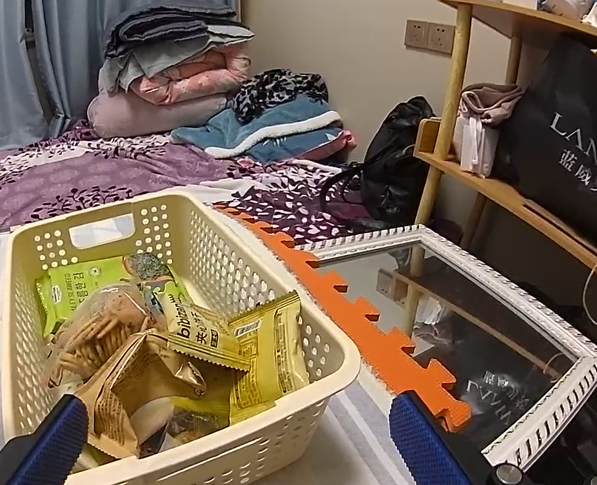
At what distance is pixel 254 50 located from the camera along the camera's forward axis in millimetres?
1657

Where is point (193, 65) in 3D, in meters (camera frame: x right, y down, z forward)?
(-0.375, -0.691, 1.302)

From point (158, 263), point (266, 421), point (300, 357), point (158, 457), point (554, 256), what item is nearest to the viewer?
point (158, 457)

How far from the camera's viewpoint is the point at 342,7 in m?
1.15

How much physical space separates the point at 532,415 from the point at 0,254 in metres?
0.73

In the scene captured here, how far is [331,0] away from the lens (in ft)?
3.86

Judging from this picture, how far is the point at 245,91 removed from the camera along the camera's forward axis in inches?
50.35

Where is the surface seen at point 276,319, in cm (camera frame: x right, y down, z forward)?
(-1.3, 4.8, 23.4)

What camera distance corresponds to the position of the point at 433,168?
2.219ft

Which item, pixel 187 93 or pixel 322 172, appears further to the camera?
pixel 187 93

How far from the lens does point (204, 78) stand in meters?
1.32

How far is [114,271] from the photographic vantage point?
34.6cm

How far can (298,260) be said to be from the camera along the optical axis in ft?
1.61

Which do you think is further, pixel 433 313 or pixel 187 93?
pixel 187 93

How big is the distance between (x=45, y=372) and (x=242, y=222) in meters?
0.41

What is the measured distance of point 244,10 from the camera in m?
1.66

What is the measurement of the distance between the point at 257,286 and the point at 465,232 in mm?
784

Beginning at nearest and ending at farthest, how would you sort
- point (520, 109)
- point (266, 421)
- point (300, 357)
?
point (266, 421) < point (300, 357) < point (520, 109)

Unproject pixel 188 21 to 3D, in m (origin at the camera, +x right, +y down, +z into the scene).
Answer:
(-0.367, -0.834, 1.188)

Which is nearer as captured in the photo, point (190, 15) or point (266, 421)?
point (266, 421)

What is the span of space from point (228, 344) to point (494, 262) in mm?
851

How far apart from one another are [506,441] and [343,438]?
0.509 ft

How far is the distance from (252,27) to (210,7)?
45.5cm
